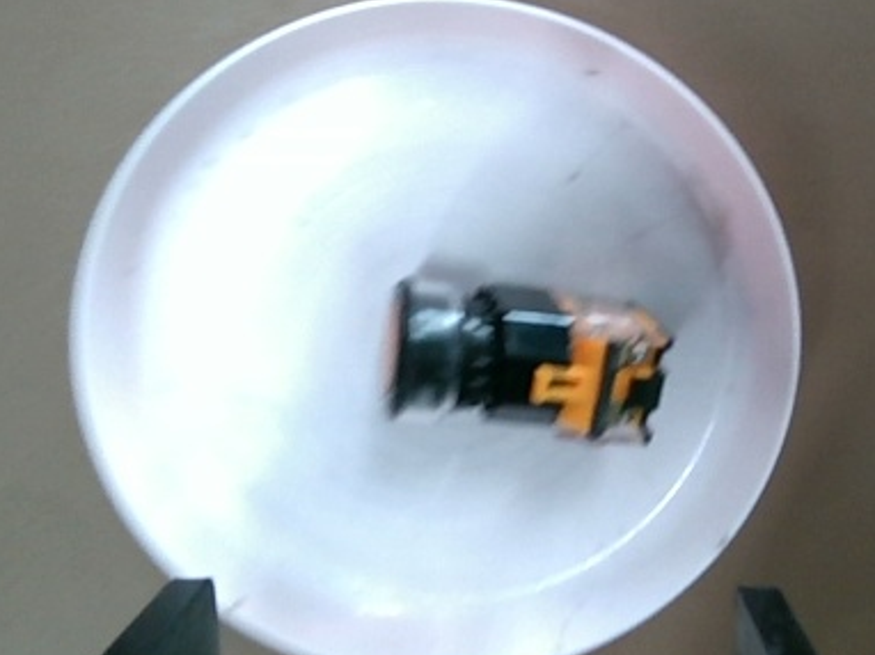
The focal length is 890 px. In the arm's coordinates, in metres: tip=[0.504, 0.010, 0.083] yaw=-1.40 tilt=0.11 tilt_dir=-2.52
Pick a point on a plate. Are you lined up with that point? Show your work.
Plate: at (468, 138)
Going straight down, the gripper lands at: (485, 431)
Error right in the picture ≈ -0.002 m
Error up in the picture ≈ 0.083 m
Picture right, in the arm's axes = (cos(yaw), sin(yaw)) = (cos(-1.40), sin(-1.40)) = (0.170, -0.985)
Picture up, in the arm's axes = (-sin(yaw), cos(yaw)) = (0.985, 0.170)
Move = error right · picture right + error up · picture up = -0.002 · (0.170, -0.985) + 0.083 · (0.985, 0.170) = (0.081, 0.016) m
Goal = tip + move = (0.504, 0.010) + (0.081, 0.016) = (0.585, 0.026) m
Distance to move = √(0.081² + 0.016²) = 0.083 m
Lined up (within 0.02 m)? 0.083 ≥ 0.02, so no
